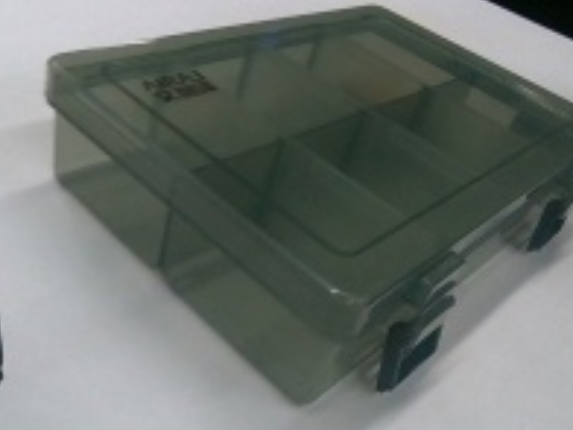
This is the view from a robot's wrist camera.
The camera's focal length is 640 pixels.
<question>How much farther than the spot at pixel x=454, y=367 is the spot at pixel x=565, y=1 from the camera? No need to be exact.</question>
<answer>It's 82 centimetres farther away.</answer>
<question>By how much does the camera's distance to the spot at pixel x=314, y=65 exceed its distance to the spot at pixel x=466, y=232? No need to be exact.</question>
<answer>I'd say 11 centimetres.</answer>
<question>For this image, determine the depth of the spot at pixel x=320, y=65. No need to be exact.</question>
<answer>About 30 centimetres.</answer>
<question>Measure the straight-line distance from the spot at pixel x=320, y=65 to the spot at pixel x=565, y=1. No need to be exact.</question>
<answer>Roughly 88 centimetres.</answer>
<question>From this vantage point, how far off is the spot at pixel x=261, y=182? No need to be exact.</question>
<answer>I'd estimate 19 centimetres.</answer>
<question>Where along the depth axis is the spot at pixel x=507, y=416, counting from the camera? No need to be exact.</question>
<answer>Its depth is about 20 centimetres.</answer>
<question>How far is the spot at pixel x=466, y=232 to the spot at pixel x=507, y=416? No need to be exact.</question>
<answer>Just about 6 centimetres.</answer>
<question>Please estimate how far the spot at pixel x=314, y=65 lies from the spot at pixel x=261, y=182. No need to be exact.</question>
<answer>Straight line: 13 centimetres.</answer>
